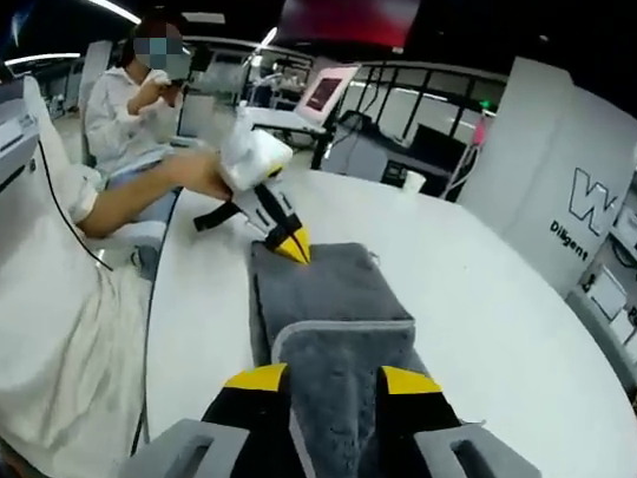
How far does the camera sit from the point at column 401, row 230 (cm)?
Around 57 cm.
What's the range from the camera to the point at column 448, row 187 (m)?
I'd say 2.63 m.
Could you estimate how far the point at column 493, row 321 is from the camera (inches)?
Maybe 14 in.
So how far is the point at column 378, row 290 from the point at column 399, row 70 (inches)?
I get 221 in.
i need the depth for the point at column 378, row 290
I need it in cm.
About 31 cm from the camera.
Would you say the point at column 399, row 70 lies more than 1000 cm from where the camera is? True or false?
false
